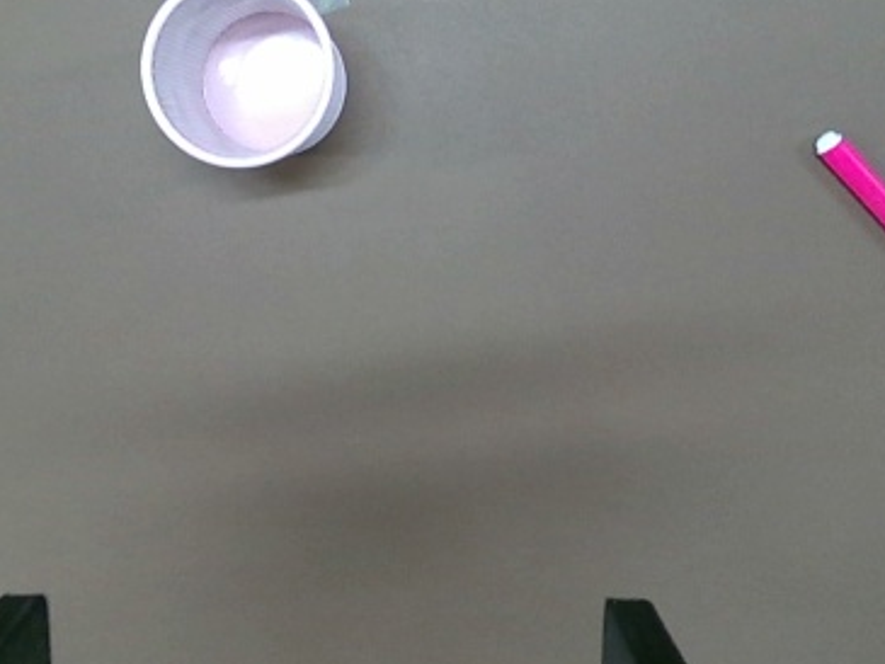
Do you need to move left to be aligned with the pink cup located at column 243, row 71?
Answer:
yes
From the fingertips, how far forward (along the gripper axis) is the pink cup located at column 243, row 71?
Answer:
372 millimeters
